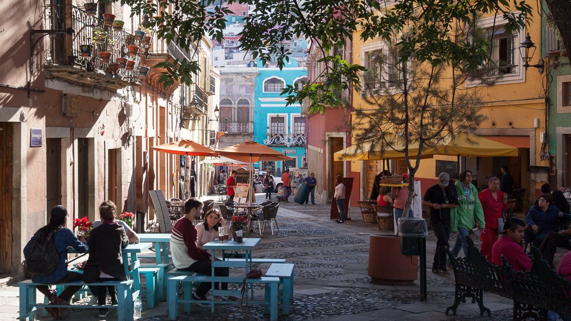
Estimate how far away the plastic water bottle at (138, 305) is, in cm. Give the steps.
Edges: (137, 294), (137, 319)
Real size ≈ 29.5 cm
Size in pixels = 319 - 294 = 25 px
Focal length ≈ 730 px
Depth = focal length · real size / size in pixels = 730 · 29.5 / 25 = 861.4 cm
